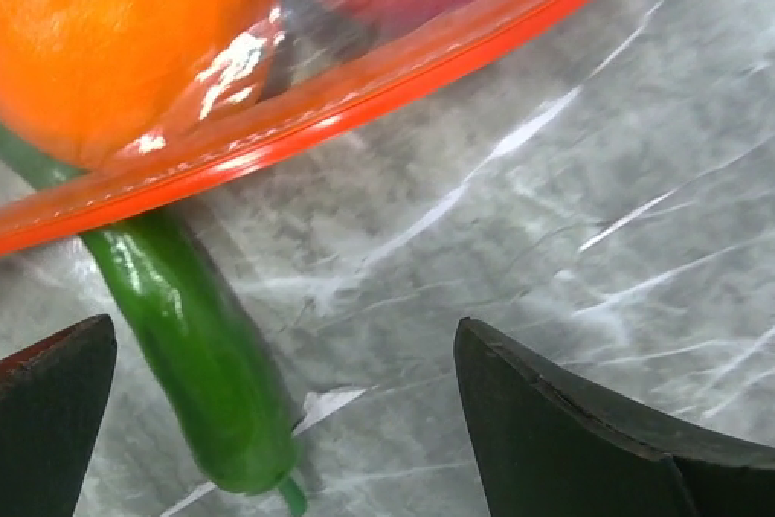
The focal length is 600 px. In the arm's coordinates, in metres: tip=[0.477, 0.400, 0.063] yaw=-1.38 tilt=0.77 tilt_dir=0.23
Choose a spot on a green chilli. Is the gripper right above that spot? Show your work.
Green chilli: at (185, 336)
Spot straight below the gripper: (294, 300)
Gap right in the image ~ -0.029 m
Gap up in the image ~ -0.006 m
Image right, in the arm's axes = (cos(yaw), sin(yaw)) = (cos(-1.38), sin(-1.38)) = (0.190, -0.982)
Image up, in the arm's axes = (-sin(yaw), cos(yaw)) = (0.982, 0.190)
Move = gap right * image right + gap up * image up = -0.029 * (0.190, -0.982) + (-0.006) * (0.982, 0.190) = (-0.011, 0.027) m
New position = tip + move = (0.477, 0.400) + (-0.011, 0.027) = (0.466, 0.427) m
Distance to move = sqrt((-0.011)**2 + 0.027**2) = 0.029 m
Lined up (within 0.02 m)? 0.029 >= 0.02, so no
